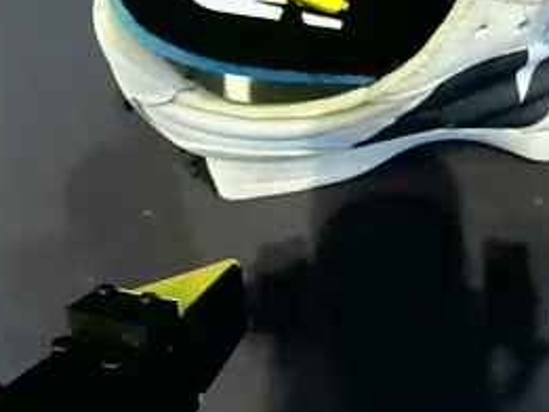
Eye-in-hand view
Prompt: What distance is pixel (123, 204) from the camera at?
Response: 237 millimeters

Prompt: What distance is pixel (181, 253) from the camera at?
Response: 225 millimeters

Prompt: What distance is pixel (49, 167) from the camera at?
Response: 253 millimeters

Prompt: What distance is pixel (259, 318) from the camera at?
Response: 213 millimeters

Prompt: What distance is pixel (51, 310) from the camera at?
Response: 244 millimeters

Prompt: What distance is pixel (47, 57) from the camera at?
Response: 264 millimeters

